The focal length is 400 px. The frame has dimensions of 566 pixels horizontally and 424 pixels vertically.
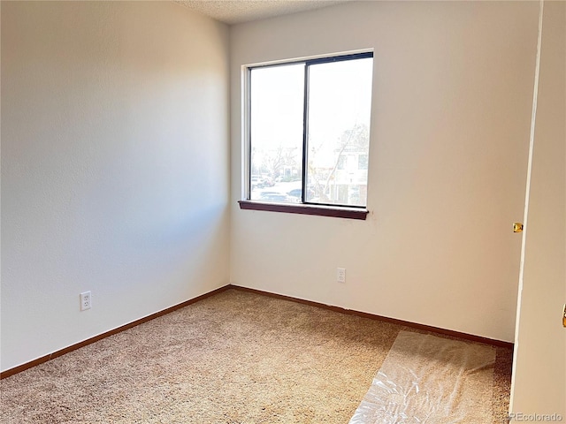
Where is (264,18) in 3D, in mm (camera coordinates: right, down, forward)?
(-150, -1597, 3311)

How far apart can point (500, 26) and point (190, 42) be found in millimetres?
2183

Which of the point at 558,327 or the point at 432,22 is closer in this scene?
the point at 558,327

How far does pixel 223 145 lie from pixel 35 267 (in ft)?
5.95

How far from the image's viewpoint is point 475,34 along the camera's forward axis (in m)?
2.54

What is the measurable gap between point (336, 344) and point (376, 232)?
882 mm

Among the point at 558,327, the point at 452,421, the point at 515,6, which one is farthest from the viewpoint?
the point at 515,6

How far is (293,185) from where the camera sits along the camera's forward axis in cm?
344

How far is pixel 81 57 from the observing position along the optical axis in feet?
7.97

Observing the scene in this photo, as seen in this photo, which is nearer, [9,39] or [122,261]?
[9,39]

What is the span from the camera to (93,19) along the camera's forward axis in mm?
2467

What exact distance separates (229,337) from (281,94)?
2020 millimetres

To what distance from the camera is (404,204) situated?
2.88 m

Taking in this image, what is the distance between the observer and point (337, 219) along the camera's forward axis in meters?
3.18

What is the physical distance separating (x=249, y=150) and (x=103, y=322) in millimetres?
1857

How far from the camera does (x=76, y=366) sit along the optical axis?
233 cm

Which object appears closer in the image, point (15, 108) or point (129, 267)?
point (15, 108)

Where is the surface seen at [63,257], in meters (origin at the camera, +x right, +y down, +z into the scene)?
(-1.34, 0.28, 2.44)

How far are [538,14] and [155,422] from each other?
3.05 m

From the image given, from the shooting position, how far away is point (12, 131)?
7.00ft

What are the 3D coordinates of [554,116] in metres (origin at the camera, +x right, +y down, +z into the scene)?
(0.96, -0.34, 1.42)

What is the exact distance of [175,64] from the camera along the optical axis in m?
3.04

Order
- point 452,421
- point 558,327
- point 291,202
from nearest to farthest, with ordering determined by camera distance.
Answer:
1. point 558,327
2. point 452,421
3. point 291,202
